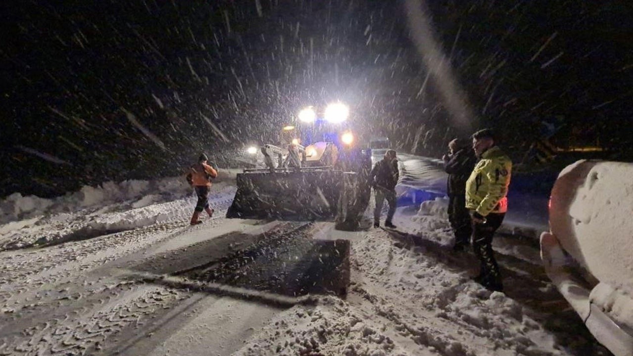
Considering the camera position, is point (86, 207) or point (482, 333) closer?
point (482, 333)

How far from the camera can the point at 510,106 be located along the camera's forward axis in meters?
19.1

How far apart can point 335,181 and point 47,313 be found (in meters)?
5.22

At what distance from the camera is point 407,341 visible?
2484 millimetres

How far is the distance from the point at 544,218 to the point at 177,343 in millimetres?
7352

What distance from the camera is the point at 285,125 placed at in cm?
1048

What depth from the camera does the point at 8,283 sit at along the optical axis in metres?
3.87

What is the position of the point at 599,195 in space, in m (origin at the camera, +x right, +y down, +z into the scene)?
(2.18, 0.14, 2.14)

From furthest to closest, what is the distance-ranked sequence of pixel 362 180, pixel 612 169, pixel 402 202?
pixel 402 202 > pixel 362 180 > pixel 612 169

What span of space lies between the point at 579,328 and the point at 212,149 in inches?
1098

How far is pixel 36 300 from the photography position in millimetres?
3355

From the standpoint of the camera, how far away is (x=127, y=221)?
729cm

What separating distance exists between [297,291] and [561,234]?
9.37 feet

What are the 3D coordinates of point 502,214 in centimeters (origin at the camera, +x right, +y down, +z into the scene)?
(223, 43, 332)

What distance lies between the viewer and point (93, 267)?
14.2ft

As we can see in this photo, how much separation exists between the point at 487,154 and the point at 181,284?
4.20m

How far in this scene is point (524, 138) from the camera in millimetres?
17297

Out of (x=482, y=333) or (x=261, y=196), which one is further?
(x=261, y=196)

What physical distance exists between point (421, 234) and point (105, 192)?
12.6 m

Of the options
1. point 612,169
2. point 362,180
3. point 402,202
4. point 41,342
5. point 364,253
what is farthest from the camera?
point 402,202

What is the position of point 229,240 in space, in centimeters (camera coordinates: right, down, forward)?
(-177, 127, 563)

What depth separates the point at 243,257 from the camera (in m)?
4.65

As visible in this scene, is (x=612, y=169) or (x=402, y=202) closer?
(x=612, y=169)
